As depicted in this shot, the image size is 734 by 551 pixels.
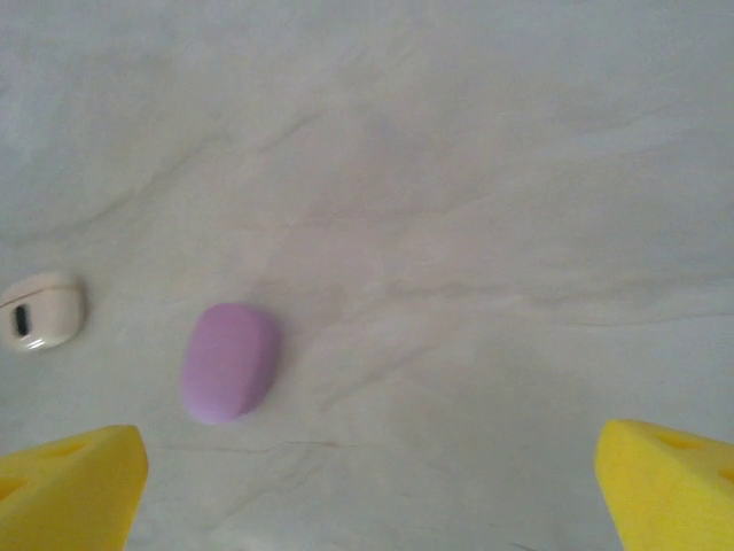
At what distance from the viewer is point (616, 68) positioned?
0.692 ft

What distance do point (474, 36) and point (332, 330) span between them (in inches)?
6.69

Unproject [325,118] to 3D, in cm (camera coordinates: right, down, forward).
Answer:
(-2.0, -8.9, 25.2)

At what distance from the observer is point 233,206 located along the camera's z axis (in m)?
0.261

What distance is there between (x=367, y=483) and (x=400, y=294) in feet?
0.302

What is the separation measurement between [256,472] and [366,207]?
14.9 cm

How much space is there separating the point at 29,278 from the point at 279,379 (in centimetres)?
17.3

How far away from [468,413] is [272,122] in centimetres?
19.1

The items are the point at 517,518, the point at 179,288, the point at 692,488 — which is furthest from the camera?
the point at 179,288

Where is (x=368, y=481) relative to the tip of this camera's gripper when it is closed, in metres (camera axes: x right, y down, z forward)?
(0.002, 0.063, 0.122)

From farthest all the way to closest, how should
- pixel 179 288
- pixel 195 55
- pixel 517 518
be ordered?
pixel 195 55, pixel 179 288, pixel 517 518

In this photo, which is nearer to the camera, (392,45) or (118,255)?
(392,45)

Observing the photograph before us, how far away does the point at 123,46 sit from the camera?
12.10 inches

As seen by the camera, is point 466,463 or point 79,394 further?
point 79,394

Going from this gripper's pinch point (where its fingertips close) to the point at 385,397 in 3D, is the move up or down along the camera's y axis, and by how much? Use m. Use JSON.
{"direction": "down", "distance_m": 0.023}

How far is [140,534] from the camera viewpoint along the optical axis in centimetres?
24.6

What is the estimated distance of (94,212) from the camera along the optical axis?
0.291 m

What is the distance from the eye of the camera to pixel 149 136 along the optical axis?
0.288 meters

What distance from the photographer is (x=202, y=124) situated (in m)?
0.277

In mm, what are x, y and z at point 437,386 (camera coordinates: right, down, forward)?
(36, 51, 212)

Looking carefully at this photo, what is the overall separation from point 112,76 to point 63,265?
0.437 feet

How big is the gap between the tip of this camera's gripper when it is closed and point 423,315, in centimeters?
13.1

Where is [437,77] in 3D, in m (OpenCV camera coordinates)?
(0.040, -0.105, 0.236)

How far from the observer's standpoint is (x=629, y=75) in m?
0.209

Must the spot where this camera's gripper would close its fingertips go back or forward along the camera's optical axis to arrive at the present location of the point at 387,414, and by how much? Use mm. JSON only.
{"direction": "forward", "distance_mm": 124}

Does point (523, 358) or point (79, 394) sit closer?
point (523, 358)

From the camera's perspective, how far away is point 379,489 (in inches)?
8.37
